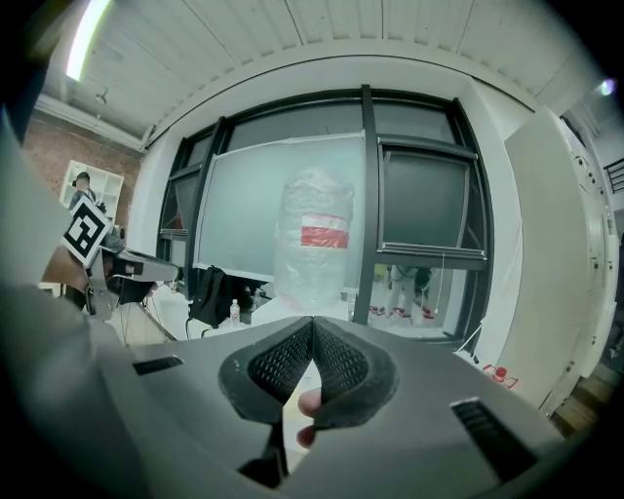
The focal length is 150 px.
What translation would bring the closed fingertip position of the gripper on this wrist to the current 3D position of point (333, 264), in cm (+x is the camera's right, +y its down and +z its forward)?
(7.0, 0.8, 33.9)

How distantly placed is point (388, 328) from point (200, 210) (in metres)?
2.126

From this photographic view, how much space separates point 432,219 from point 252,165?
1.585 meters

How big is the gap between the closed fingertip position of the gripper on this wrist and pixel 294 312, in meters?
0.385

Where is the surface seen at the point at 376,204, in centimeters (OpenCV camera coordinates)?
(40.9, -26.1, 89.0)

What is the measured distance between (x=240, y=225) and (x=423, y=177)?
1552 millimetres

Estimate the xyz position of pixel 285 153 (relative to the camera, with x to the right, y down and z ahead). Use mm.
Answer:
(-244, -792, 1151)

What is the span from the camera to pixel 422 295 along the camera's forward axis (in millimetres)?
1058

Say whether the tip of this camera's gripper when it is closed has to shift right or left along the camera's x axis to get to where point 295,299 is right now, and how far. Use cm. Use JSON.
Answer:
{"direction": "left", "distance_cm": 4.6}

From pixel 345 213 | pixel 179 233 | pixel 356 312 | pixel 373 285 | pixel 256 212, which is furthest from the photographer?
pixel 179 233

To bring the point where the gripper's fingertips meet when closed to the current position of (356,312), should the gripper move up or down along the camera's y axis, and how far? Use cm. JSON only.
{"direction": "down", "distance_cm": 38.3}

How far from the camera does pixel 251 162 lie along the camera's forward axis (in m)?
1.236

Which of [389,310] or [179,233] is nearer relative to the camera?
[389,310]

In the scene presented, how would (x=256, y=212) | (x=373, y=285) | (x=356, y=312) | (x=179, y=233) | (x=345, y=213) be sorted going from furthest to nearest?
(x=179, y=233) > (x=256, y=212) > (x=373, y=285) > (x=356, y=312) > (x=345, y=213)

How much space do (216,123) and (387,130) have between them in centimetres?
197.7

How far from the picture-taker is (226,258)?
1.255 meters

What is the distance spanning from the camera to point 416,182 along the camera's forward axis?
0.919m

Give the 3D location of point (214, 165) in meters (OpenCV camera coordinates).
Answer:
(-1.122, -0.909, 1.383)

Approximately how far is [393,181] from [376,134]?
15.27 inches

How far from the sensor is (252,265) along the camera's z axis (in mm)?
1186

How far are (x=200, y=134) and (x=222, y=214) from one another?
5.128 feet

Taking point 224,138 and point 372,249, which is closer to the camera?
point 372,249

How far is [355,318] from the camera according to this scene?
0.879 metres

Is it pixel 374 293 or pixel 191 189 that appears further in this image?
pixel 191 189

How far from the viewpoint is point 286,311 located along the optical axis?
45.4cm

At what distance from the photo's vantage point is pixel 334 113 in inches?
44.11

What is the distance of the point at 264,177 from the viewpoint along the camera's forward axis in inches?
46.71
